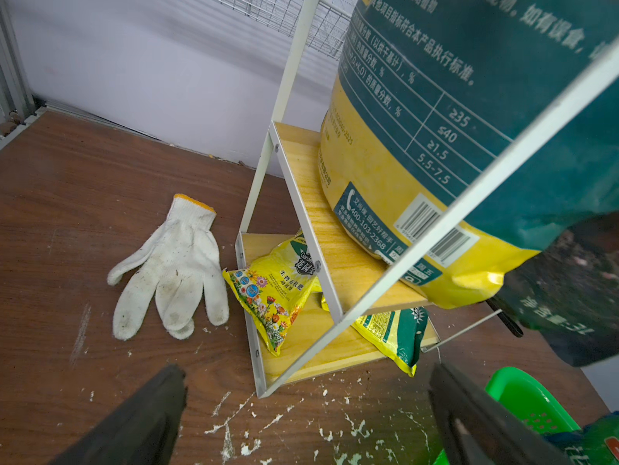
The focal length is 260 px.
The white cotton work glove at x=178, y=255 sits 0.30m from the gripper's fingertips.
The z-distance from the camera to the yellow bag at x=273, y=286 is 0.32m.
The left/right displacement of the yellow bag at x=273, y=286 relative to the tool tip is 0.04m left.
